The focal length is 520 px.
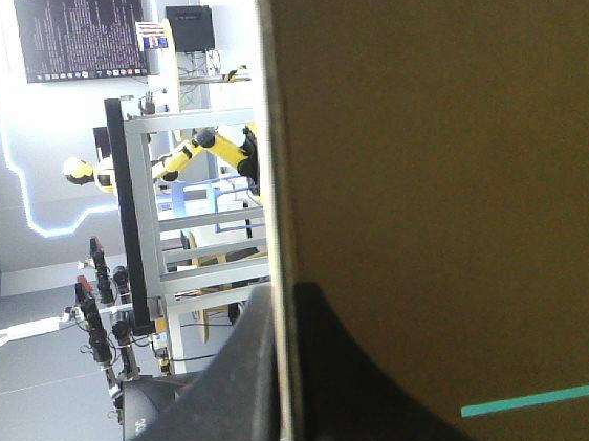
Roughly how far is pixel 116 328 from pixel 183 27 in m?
3.25

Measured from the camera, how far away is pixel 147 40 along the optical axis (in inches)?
157.12

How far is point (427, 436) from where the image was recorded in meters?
0.07

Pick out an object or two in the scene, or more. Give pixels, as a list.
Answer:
- teal-green cover (540, 398)
- brown box (444, 169)

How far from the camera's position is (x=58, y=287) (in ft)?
16.69

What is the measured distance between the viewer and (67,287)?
5069 millimetres

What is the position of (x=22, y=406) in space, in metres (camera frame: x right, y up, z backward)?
(-1.765, -1.207, -3.445)

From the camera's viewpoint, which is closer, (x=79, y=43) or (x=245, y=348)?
(x=245, y=348)

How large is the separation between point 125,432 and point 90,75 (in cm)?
409.4

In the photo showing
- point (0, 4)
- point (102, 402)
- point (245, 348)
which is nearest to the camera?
point (245, 348)

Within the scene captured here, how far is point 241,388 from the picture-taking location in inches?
3.05

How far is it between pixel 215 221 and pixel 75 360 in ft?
5.67

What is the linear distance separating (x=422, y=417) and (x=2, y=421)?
395.4 cm

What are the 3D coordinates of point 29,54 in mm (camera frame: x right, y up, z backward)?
(-2372, 1488, -4547)

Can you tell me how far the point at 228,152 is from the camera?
145.02 inches

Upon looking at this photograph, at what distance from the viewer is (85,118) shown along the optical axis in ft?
15.79

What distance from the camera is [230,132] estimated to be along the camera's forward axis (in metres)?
3.81

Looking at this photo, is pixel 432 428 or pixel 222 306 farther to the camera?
pixel 222 306
